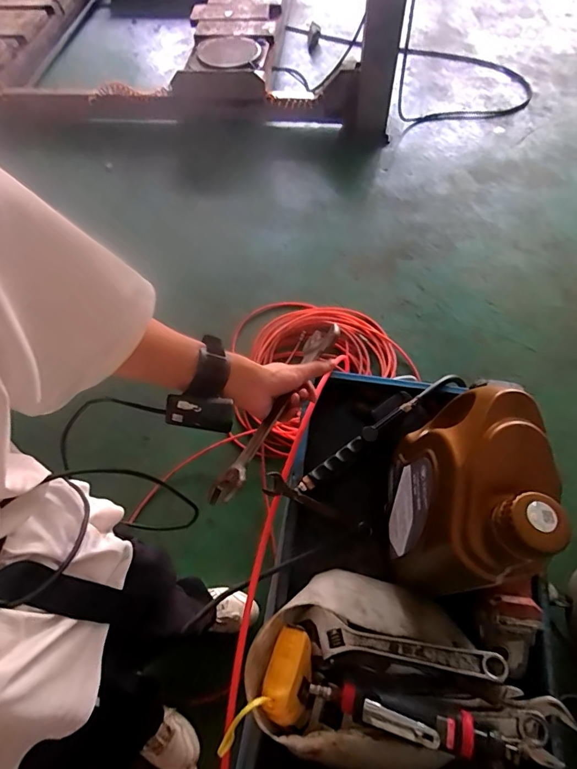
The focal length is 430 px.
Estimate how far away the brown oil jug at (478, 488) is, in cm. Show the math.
Edges: (485, 381), (484, 589)
Physical span across the view ≈ 23.2 cm
Apparent span = √((485 - 484)² + (589 - 381)²) = 208 px
Depth = focal length × physical span / apparent span = 430 × 23.2 / 208 = 48.0 cm
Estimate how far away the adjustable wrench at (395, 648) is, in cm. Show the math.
Edges: (291, 620), (508, 677)
Physical span across the view ≈ 27.0 cm
Apparent span = √((508 - 291)² + (677 - 620)²) = 224 px
Depth = focal length × physical span / apparent span = 430 × 27.0 / 224 = 51.8 cm
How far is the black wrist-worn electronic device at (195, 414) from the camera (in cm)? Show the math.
Edges: (165, 407), (233, 417)
Physical span across the view ≈ 7.3 cm
Apparent span = √((233 - 165)² + (417 - 407)²) = 69 px
Depth = focal length × physical span / apparent span = 430 × 7.3 / 69 = 45.5 cm
